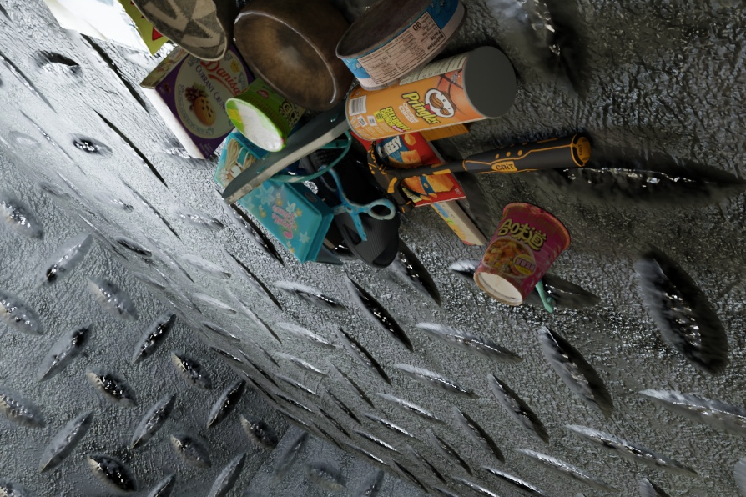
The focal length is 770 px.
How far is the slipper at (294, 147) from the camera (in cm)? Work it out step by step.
Opposite edges: (221, 193), (346, 115)
True size parallel to the image plane ≈ 20.3 cm
Apparent size = √((346 − 221)² + (193 − 115)²) = 147 px
Distance = focal length × true size / apparent size = 770 × 20.3 / 147 = 106.3 cm
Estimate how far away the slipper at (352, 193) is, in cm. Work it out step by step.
Opposite edges: (316, 150), (389, 264)
True size parallel to the image plane ≈ 20.4 cm
Apparent size = √((389 − 316)² + (264 − 150)²) = 135 px
Distance = focal length × true size / apparent size = 770 × 20.4 / 135 = 116.4 cm
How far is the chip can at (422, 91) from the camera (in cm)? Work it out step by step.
Opposite edges: (348, 125), (515, 72)
True size parallel to the image plane ≈ 19.9 cm
Apparent size = √((515 − 348)² + (125 − 72)²) = 175 px
Distance = focal length × true size / apparent size = 770 × 19.9 / 175 = 87.6 cm
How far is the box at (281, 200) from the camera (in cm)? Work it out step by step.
Opposite edges: (221, 150), (323, 242)
True size parallel to the image plane ≈ 21.0 cm
Apparent size = √((323 − 221)² + (242 − 150)²) = 137 px
Distance = focal length × true size / apparent size = 770 × 21.0 / 137 = 118.0 cm
